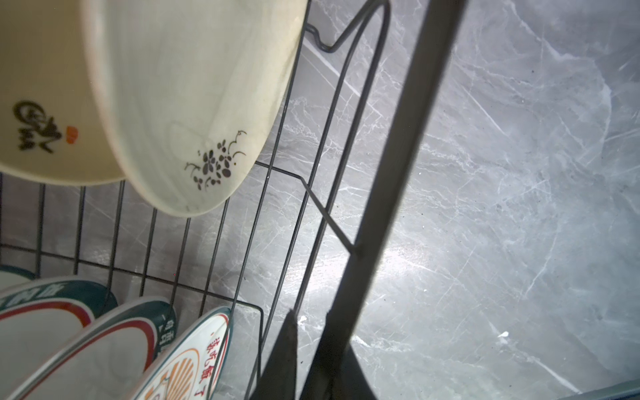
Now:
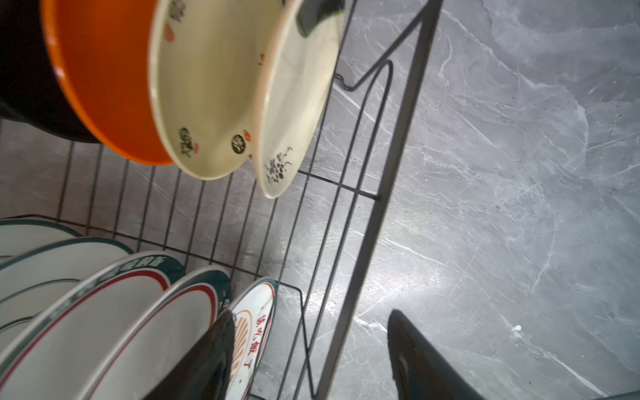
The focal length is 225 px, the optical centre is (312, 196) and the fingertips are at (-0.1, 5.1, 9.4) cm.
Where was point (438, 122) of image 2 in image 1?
[440, 100]
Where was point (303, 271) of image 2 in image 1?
[268, 283]
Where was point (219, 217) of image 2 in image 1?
[151, 219]
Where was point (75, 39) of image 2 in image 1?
out of view
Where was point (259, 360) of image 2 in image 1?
[216, 383]
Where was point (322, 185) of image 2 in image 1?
[290, 180]
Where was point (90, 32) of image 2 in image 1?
out of view
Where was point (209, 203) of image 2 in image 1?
[137, 201]
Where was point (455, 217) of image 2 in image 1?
[450, 218]
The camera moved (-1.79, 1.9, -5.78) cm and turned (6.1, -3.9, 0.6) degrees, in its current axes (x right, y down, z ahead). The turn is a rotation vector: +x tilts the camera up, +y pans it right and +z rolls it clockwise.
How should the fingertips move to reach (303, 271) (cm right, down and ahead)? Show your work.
In image 1: (268, 283)
Lens distortion: small
Without the rotation = (268, 283) rotated by (-6.1, 3.9, -0.6) degrees = (283, 311)
Shift in y = 311 - 271 = 40 px
Pixels from centre = 311 - 196 = 115 px
Depth = (focal length × move down - pixels from centre × move ahead) / shift = (225 × 1.9 - 115 × (-5.78)) / 40 = (427.5 - (-664.7)) / 40 = 1092.2 / 40 = 27.3 cm
Right of the camera ≈ -1.0 cm
Down from the camera ≈ 8.5 cm
Offset = (right, down, depth) - fingertips = (-1.0, 8.5, 27.3) - (-0.1, 5.1, 9.4) = (-0.9, 3.4, 17.9) cm
If I closed now, would that point be between the fingertips? no
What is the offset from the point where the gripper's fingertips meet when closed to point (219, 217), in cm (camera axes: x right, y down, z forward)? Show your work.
In image 1: (151, 219)
Lens distortion: small
Without the rotation = (151, 219) rotated by (-6.1, 3.9, -0.6) degrees = (171, 244)
Shift in x = 171 - 219 = -48 px
Pixels from centre = 171 - 312 = -141 px
Depth = (focal length × move right - pixels from centre × move ahead) / shift = (225 × (-1.79) - (-141) × (-5.78)) / (-48) = (-402.75 - 814.98) / (-48) = -1217.73 / (-48) = 25.4 cm
Right of the camera = (x - centre x) × depth / focal length = (219 - 312) × 25.4 / 225 = -10.5 cm
Down from the camera = (y - centre y) × depth / focal length = (217 - 196) × 25.4 / 225 = 2.4 cm
Offset = (right, down, depth) - fingertips = (-10.5, 2.4, 25.4) - (-0.1, 5.1, 9.4) = (-10.4, -2.7, 16.0) cm
If I closed now, would that point be between the fingertips? no
